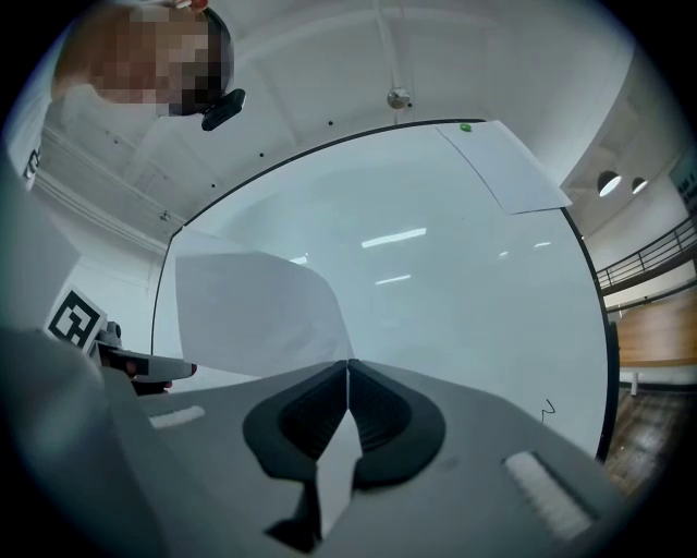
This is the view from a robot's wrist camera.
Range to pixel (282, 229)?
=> 0.291 m
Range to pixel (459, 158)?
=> 0.246 m
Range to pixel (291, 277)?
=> 0.247 m
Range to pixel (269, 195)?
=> 0.339 m
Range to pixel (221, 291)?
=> 0.283 m
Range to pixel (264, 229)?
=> 0.306 m
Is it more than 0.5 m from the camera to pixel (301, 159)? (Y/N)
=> N
